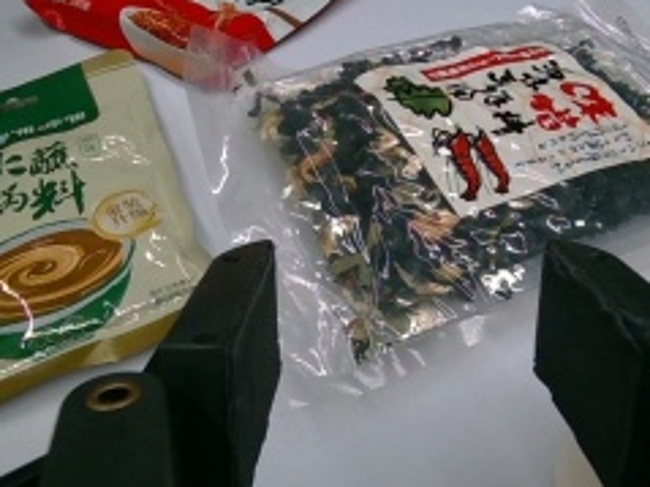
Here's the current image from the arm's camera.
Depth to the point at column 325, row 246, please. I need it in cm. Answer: 23.6 cm or so.
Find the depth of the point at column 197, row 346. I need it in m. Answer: That's 0.069 m.
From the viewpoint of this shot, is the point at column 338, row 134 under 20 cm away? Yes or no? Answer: no
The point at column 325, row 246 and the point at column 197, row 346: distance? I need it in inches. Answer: approx 6.6 in
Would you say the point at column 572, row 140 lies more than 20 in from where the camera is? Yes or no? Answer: no
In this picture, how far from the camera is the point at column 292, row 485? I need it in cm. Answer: Depth: 19.1 cm.
